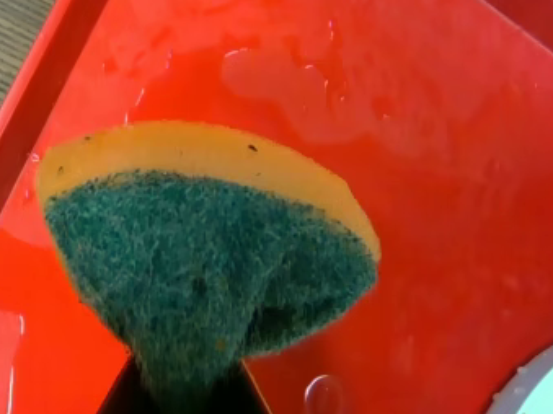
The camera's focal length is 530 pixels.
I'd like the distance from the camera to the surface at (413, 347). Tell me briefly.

0.236 m or so.

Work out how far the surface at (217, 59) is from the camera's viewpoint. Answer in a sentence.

It's 0.192 m away.

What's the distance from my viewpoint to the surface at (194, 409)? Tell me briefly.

Close to 0.069 m.

